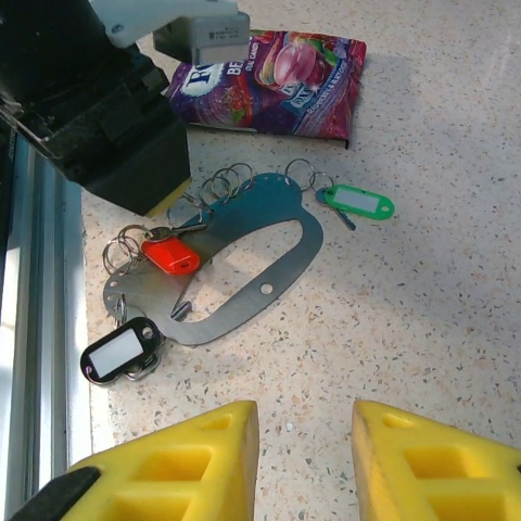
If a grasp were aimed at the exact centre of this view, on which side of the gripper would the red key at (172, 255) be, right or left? Left.
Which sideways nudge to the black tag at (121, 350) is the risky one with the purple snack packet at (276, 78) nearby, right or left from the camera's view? Right.
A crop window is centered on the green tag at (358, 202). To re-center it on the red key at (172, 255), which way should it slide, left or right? Left.
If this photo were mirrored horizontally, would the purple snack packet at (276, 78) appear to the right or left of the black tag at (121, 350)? Left.
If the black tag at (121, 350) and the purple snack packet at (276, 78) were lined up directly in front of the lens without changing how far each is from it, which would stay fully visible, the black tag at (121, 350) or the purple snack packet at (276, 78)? The black tag.
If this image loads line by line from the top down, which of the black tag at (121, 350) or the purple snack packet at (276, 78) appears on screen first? The purple snack packet.
